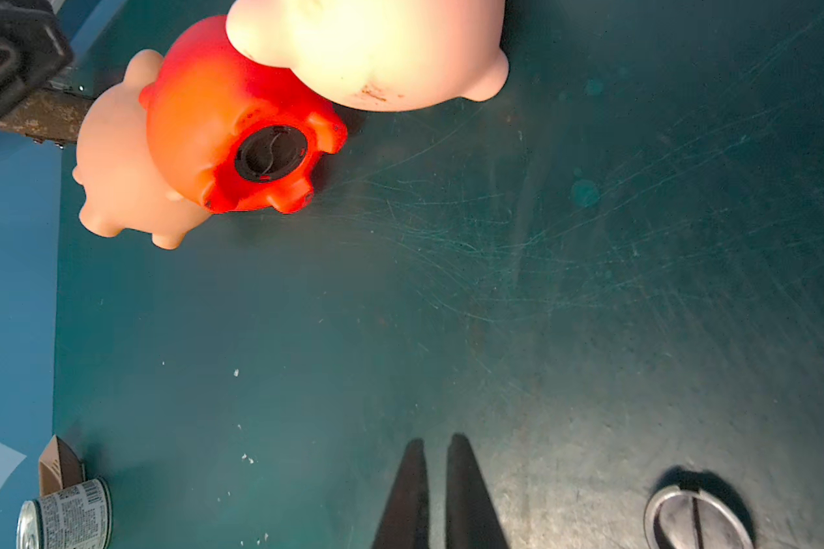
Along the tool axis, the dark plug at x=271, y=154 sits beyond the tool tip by 8.5 inches.
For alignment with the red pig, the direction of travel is left.
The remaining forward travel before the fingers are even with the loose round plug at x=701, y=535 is 1.5 inches.
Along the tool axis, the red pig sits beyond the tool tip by 7.2 inches.
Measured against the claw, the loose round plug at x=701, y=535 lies right.
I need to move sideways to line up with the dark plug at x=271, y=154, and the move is 4.0 inches left.
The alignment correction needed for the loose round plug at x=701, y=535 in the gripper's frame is 4.1 inches right and 3.3 inches down.
